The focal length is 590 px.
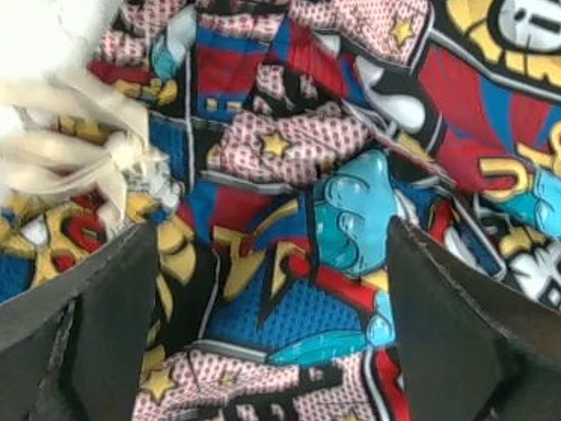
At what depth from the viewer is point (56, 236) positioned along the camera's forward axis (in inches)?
10.90

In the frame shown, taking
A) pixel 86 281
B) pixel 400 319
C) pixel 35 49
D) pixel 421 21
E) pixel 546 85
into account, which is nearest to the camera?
pixel 86 281

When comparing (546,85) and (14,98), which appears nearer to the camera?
(14,98)

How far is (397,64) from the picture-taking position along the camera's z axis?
270 millimetres

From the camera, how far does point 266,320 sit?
0.876ft

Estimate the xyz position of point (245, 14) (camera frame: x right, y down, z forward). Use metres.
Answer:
(-0.016, -0.091, 0.267)

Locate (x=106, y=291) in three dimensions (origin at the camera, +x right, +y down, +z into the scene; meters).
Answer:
(-0.031, 0.015, 0.108)

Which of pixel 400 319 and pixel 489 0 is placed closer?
pixel 400 319

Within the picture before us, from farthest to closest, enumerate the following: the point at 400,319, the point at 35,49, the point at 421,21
the point at 35,49
the point at 421,21
the point at 400,319

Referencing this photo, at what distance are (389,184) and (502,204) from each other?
0.060m

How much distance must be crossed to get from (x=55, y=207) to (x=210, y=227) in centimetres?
7.9

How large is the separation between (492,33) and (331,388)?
21.0cm

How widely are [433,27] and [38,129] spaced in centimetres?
20.8

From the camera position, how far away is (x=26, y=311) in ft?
0.298

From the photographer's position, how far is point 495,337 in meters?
0.080

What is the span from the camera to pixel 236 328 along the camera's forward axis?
0.264 m

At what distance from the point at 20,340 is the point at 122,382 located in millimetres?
46

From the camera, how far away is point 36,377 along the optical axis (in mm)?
79

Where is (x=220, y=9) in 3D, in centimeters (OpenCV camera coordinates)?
(-2.8, -9.3, 26.7)

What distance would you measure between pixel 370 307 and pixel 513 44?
0.172m

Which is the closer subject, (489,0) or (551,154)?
(489,0)

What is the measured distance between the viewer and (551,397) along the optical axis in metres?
0.063

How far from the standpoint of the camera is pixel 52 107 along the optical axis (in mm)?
304
